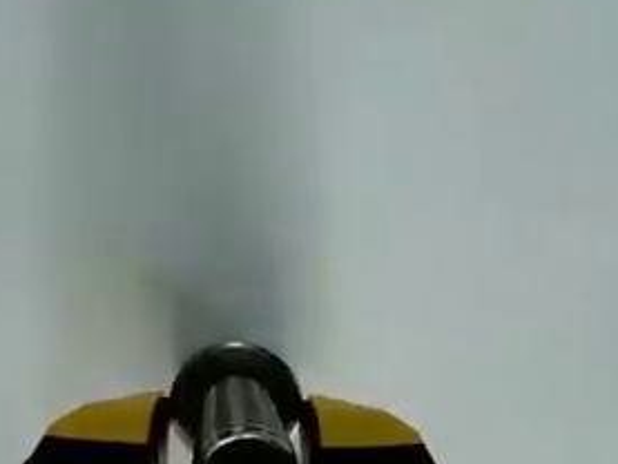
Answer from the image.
The large bolt @ (244, 431) — depth? Measure in m. Roughly 0.081m.
Am I right that pixel (233, 369) is closer to the camera than pixel (538, 273), or not? Answer yes or no. Yes.
Pixel (85, 340) is how far from the camera? Measure in m. Roughly 0.133m.
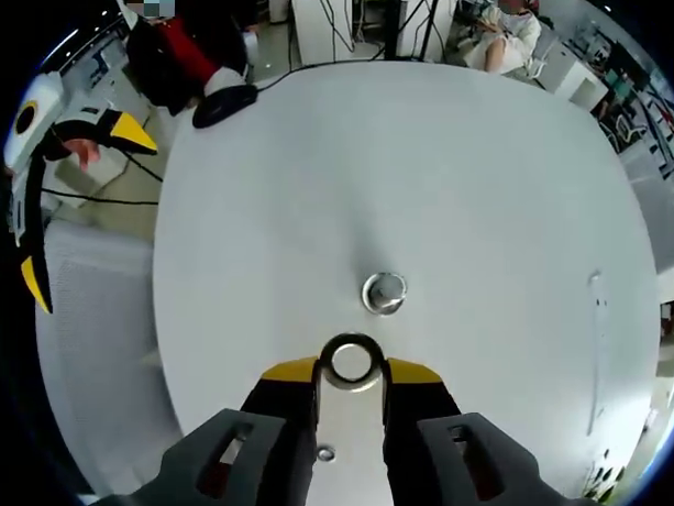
The bolt @ (384, 294) — depth? Measure in m. Roughly 0.134m.
Pixel (501, 221) is how far from the camera? Measure in m. Roughly 0.212m.
